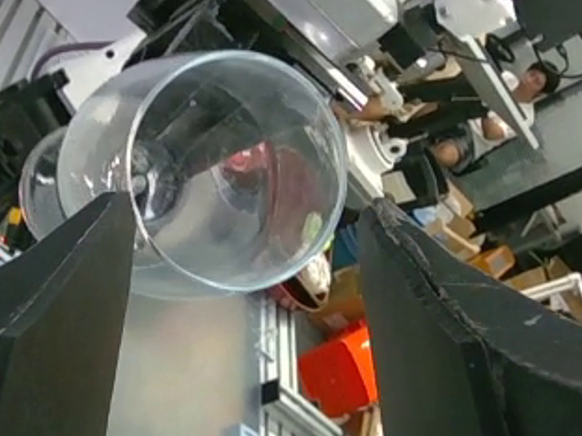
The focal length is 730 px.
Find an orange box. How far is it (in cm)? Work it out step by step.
Pixel: (336, 371)
Edge pixels: (328, 341), (359, 409)
Span in pixels = √((359 - 328)² + (409 - 341)²) = 75 px
Real span ≈ 26.7 cm
Depth = focal length × real span / span in pixels = 730 × 26.7 / 75 = 259.9 cm
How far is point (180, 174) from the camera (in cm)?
21.1
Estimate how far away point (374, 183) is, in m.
1.572
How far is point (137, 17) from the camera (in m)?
0.333
